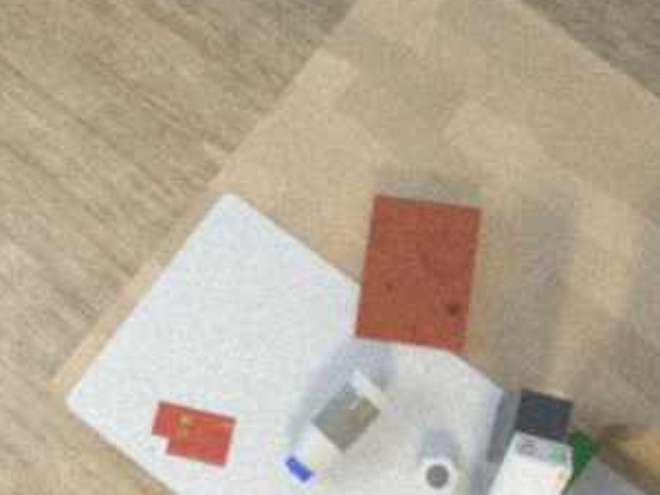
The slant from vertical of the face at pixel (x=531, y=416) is 89 degrees.
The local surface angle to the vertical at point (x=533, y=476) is 43 degrees.
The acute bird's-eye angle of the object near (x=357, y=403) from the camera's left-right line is 47 degrees.
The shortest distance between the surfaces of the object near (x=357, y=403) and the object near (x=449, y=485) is 2.5 inches.
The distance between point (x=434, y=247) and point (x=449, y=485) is 9.7 inches.
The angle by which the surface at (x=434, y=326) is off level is 0 degrees.
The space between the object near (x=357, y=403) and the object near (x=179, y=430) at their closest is 2.5 inches.
